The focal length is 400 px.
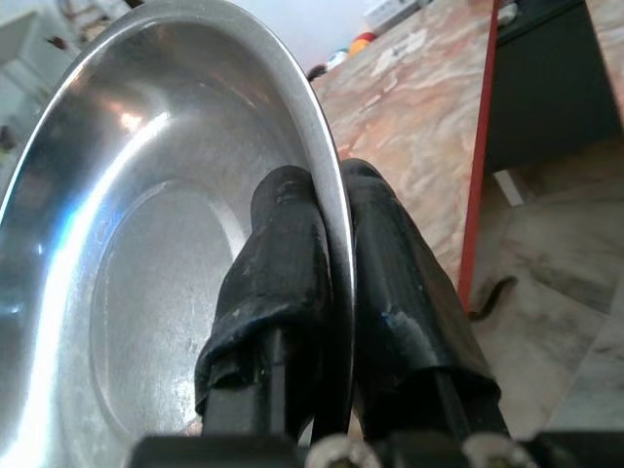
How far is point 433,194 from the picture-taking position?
31.3 centimetres

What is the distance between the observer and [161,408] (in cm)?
12.8

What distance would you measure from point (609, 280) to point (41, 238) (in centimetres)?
110.6

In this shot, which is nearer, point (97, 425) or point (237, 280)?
point (237, 280)

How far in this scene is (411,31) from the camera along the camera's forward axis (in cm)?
68.9

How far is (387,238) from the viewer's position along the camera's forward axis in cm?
6.4

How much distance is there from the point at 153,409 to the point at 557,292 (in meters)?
1.087

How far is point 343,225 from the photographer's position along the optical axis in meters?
0.066

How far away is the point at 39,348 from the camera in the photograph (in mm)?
174

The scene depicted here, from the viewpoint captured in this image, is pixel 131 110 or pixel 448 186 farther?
pixel 448 186

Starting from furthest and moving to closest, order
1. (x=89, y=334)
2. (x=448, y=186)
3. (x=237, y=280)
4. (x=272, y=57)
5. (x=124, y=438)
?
1. (x=448, y=186)
2. (x=89, y=334)
3. (x=124, y=438)
4. (x=272, y=57)
5. (x=237, y=280)

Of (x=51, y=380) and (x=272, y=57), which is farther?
(x=51, y=380)

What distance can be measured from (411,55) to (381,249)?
623 mm

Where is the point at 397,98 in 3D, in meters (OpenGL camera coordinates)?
(0.115, 0.176, -0.532)

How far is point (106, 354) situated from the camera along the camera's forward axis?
156 mm

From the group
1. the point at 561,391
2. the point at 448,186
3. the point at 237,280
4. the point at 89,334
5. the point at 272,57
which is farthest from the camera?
the point at 561,391

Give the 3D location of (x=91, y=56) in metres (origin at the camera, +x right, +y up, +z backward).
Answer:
(-0.084, 0.066, -0.149)

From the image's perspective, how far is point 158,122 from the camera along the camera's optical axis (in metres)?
0.160

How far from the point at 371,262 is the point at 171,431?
100 mm

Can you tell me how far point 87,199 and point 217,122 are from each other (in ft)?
0.287

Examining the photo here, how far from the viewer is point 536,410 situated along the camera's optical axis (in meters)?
0.839

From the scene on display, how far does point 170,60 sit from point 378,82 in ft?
1.763

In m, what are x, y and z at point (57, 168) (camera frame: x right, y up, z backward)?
(-0.115, 0.028, -0.177)
